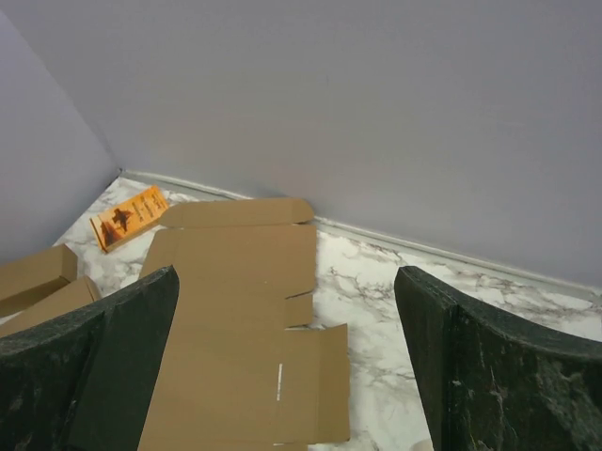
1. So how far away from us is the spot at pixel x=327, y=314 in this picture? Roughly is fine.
67 centimeters.
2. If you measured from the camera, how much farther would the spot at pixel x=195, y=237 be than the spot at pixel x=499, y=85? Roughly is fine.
37 centimeters.
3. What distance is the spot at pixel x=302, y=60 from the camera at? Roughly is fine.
55 centimeters.
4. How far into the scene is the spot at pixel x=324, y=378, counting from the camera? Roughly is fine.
60 centimeters.
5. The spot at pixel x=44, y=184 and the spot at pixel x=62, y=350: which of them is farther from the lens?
The spot at pixel x=44, y=184.
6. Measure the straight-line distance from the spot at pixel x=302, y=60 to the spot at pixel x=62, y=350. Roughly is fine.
55 centimeters.
